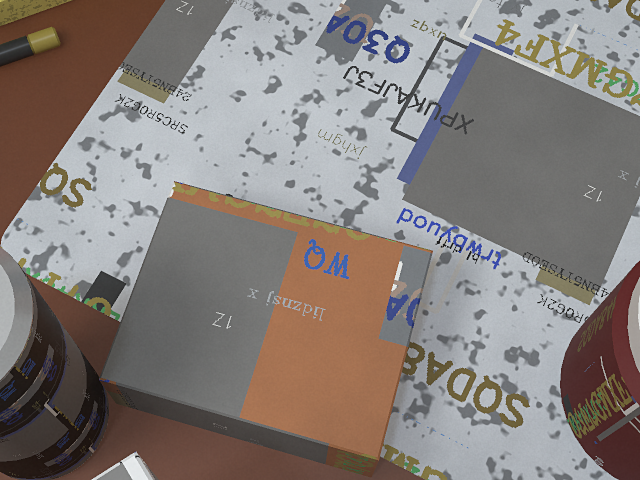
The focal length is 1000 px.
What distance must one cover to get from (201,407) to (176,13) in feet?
0.673

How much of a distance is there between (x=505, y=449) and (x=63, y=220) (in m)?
0.211

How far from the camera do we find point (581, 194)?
44.6 cm

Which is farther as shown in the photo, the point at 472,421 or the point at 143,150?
the point at 143,150

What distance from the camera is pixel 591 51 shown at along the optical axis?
47.5 cm

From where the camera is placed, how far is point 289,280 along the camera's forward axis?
0.384m

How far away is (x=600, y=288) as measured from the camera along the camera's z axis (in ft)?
1.408

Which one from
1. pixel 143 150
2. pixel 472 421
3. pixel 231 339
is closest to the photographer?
pixel 231 339

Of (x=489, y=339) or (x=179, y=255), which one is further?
(x=489, y=339)

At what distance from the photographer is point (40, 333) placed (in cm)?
29.3

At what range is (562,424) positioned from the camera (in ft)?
1.334

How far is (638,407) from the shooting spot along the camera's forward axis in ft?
1.089

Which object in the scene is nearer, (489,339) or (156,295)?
(156,295)

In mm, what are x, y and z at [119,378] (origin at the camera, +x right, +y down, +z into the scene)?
(-74, 51, 368)

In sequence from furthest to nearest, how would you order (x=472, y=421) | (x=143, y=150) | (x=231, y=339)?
(x=143, y=150) > (x=472, y=421) > (x=231, y=339)

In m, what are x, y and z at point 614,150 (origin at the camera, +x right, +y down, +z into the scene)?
(0.134, -0.041, 0.455)

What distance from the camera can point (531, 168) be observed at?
1.478ft

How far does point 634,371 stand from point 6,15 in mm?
321

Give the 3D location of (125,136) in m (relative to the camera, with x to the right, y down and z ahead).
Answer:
(-0.088, -0.047, 0.452)

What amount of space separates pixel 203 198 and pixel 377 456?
12.2 cm

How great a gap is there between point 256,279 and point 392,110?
0.398 ft

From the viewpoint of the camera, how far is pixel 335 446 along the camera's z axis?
361mm
